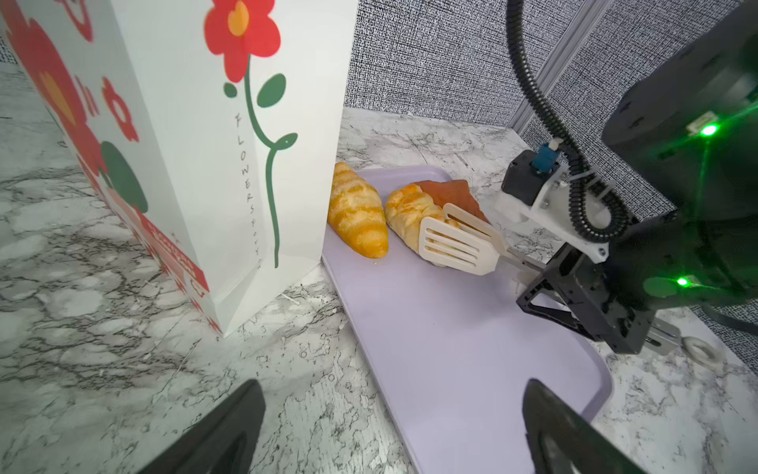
[request] Robot, how far forward along the gripper's axis is the tray near (x=454, y=348) from your fingertips?
1: 14.1 centimetres 2: 23.3 centimetres 3: 8.5 centimetres
[reply] 1
[request] Measure how far the golden striped croissant near (x=356, y=216) is from the gripper's fingertips.
1: 22.3 centimetres 2: 31.8 centimetres
[reply] 1
[request] How far should you strafe to line up with the tray near (x=454, y=348)?
1: left by 6.9 centimetres 2: right by 6.9 centimetres
[reply] 2
